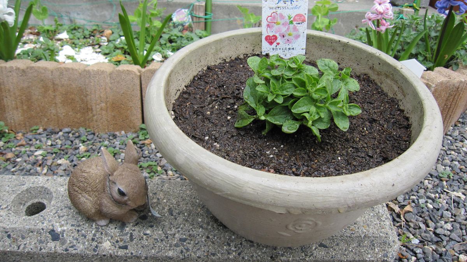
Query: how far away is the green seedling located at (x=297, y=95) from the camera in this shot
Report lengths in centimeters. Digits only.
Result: 63.3
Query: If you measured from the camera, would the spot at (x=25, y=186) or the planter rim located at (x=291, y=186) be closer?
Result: planter rim located at (x=291, y=186)
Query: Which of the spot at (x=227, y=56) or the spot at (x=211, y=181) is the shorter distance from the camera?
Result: spot at (x=211, y=181)
